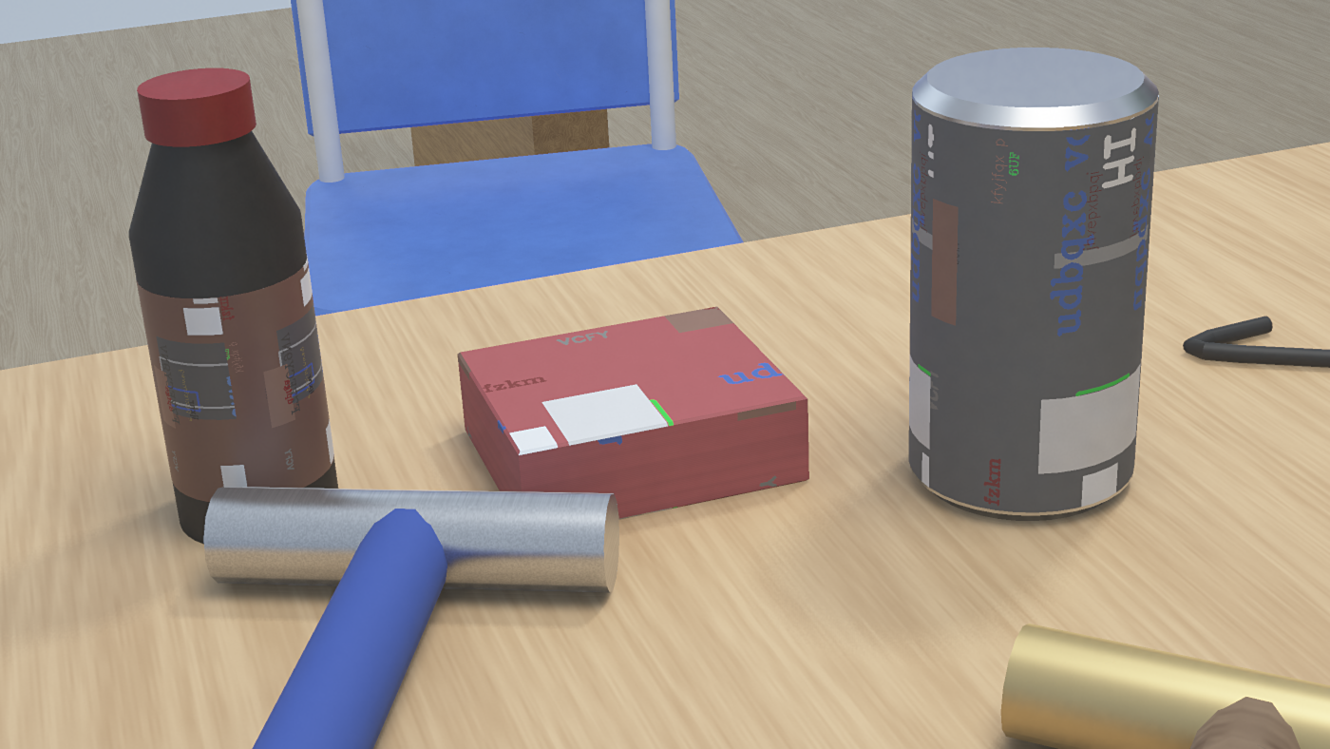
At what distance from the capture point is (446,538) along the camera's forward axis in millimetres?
503

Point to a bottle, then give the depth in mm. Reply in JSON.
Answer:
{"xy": [225, 298], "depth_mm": 512}

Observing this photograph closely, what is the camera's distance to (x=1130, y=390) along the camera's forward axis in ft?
1.739

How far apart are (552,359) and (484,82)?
1.566 metres

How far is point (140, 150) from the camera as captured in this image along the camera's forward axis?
3.779 metres

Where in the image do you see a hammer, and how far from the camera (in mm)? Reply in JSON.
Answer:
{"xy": [393, 580], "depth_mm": 477}

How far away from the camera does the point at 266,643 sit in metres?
0.498

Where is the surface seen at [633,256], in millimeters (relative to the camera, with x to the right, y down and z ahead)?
(-31, -117, 1865)

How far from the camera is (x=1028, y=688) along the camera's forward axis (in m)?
0.429

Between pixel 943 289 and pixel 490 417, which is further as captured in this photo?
pixel 490 417

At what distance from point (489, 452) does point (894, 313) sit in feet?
0.583

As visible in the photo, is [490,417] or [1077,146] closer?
[1077,146]

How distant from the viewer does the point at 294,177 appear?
3.582 m

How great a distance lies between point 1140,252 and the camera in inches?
20.21

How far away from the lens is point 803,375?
632mm

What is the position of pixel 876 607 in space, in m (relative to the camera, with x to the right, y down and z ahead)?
(0.056, 0.062, 0.500)

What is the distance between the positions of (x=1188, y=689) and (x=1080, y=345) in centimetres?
12.2

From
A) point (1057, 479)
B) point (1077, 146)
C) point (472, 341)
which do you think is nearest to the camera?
point (1077, 146)

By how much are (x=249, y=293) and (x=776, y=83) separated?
11.662 feet
